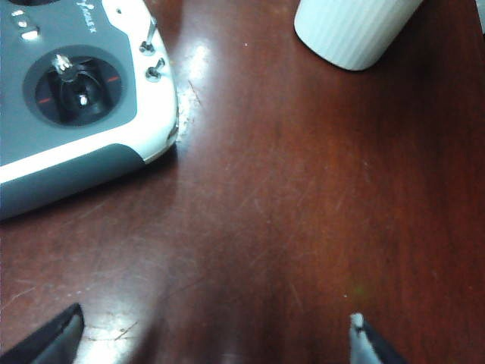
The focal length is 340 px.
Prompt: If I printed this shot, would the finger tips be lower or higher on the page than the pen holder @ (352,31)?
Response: lower

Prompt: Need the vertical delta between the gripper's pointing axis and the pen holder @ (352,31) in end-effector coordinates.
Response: up by 5.2 centimeters

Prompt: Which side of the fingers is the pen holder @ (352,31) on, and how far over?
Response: right by 8.8 centimeters

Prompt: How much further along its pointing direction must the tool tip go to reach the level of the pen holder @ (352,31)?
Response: 23.0 centimeters

